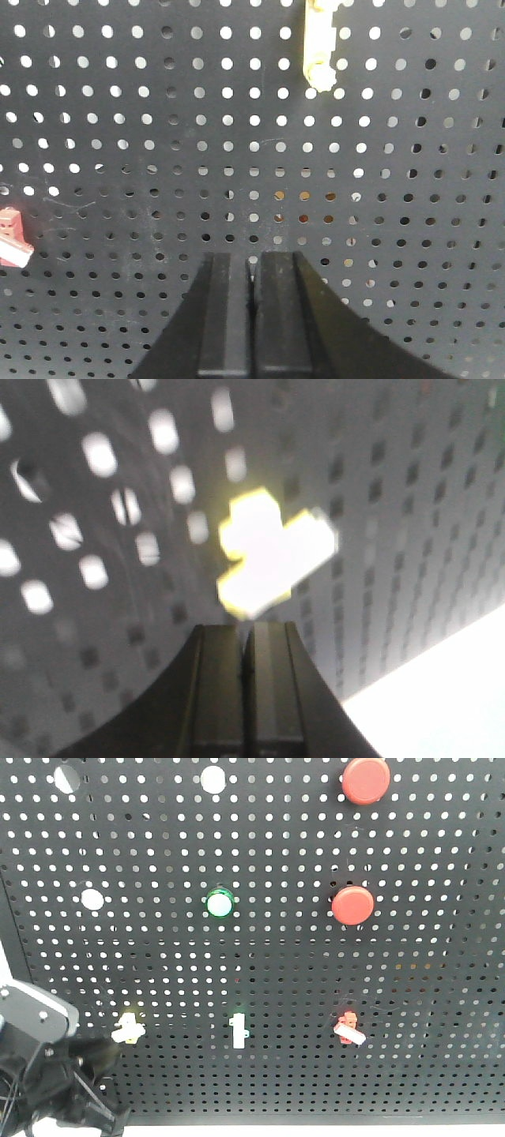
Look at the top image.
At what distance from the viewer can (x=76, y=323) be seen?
0.985 ft

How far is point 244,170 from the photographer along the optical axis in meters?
0.247

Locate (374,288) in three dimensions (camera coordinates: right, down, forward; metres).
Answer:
(0.085, 0.078, 0.276)

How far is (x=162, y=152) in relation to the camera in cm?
24.5

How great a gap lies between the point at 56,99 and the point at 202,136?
3.50 inches

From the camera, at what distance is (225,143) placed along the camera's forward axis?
24.3cm

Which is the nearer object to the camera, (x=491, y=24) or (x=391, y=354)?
(x=391, y=354)

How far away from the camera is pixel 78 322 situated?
300 mm

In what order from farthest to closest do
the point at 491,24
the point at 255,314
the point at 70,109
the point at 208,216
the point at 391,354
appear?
the point at 208,216 → the point at 70,109 → the point at 491,24 → the point at 255,314 → the point at 391,354

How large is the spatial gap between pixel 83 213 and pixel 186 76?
0.118 m

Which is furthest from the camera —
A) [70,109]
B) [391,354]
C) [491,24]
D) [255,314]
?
[70,109]

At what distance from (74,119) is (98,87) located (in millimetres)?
26

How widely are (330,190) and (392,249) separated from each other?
6.2 centimetres

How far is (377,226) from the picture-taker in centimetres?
25.8

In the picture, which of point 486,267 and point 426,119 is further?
point 486,267

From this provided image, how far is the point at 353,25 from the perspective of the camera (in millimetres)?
215

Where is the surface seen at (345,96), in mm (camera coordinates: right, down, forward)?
(54, -47, 228)

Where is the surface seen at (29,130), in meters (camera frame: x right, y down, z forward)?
(-0.137, -0.029, 0.243)

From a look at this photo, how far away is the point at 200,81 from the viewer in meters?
0.228

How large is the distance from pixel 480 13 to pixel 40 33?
0.241 meters

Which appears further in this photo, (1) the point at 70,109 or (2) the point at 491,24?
(1) the point at 70,109

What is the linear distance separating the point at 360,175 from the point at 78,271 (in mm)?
206

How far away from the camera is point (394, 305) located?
28.2 centimetres
